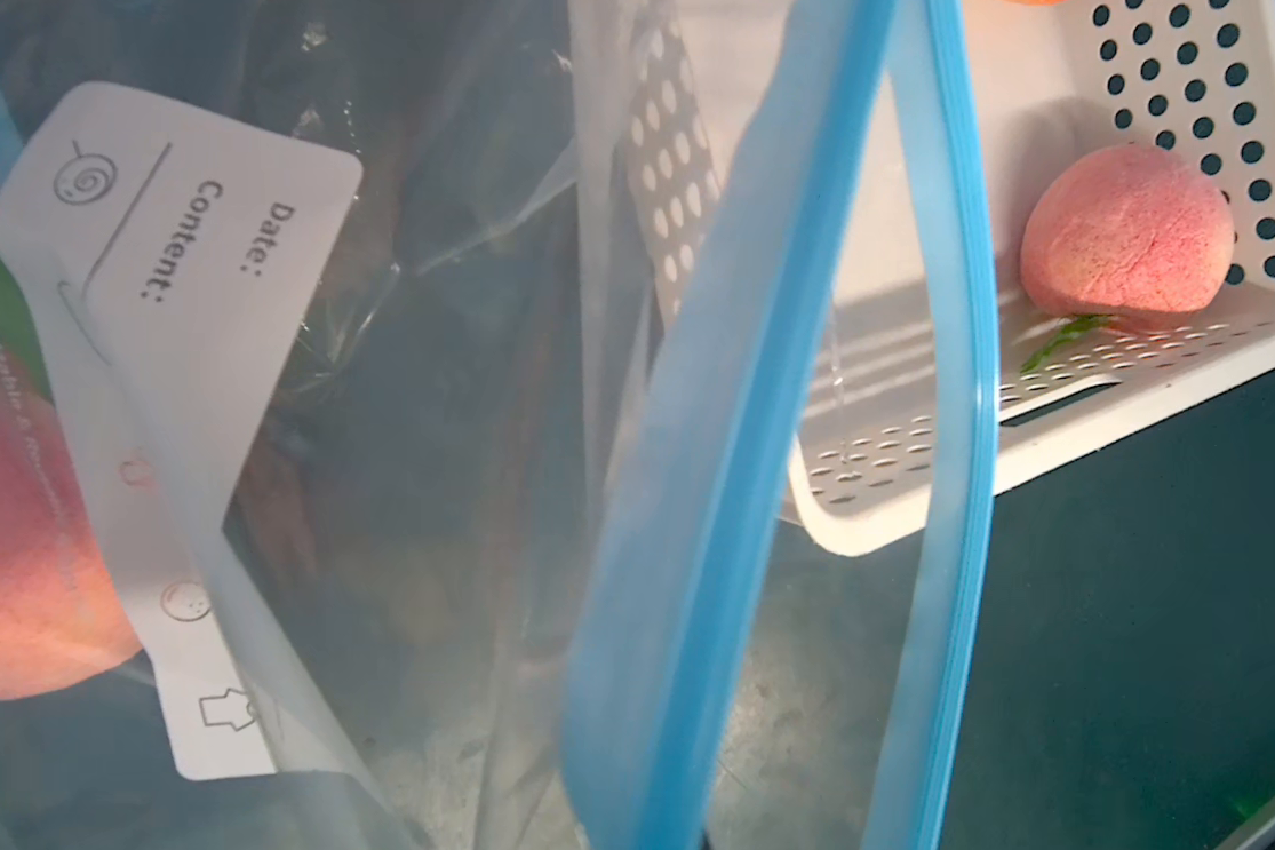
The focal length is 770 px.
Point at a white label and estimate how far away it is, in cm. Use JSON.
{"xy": [164, 216], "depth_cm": 18.5}
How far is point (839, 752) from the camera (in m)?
0.30
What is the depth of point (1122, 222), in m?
0.29
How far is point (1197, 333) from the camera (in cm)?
30.4
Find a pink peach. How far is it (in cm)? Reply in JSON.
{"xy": [1132, 227], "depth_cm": 29.1}
